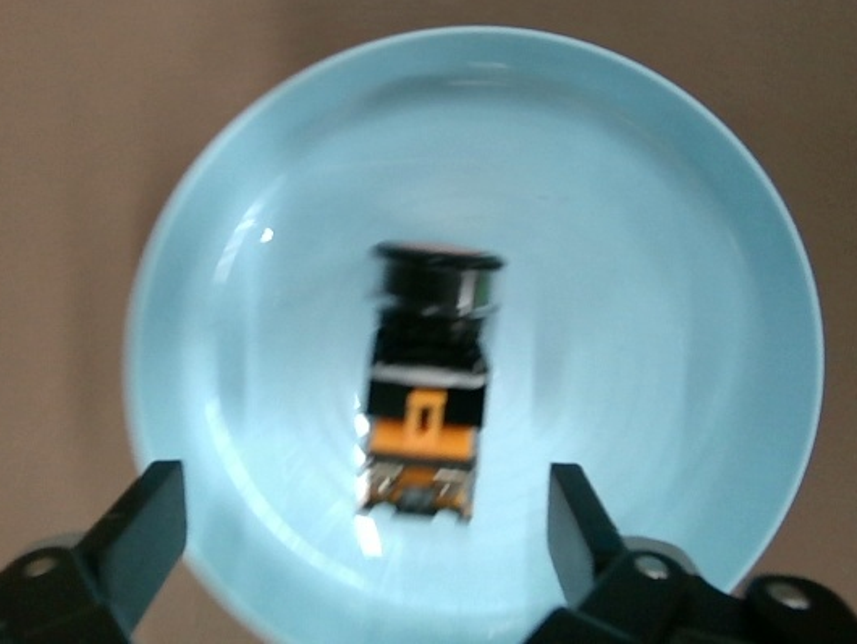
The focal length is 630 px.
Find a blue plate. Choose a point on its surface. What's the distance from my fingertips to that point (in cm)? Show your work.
Where the fingertips would meet: pixel (368, 499), depth: about 16.4 cm
Blue plate: pixel (655, 340), depth: about 18.1 cm
Forward = object depth - fingertip depth = 18.1 - 16.4 = 1.7 cm
Right of the fingertips: about 8.2 cm
Down from the fingertips: about -4.0 cm
Distance = sqrt(forward^2 + right^2 + down^2) = sqrt(1.7^2 + 8.2^2 + (-4.0)^2) = 9.3 cm
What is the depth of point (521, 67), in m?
0.167
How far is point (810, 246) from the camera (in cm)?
18.4
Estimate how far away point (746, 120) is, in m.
0.180
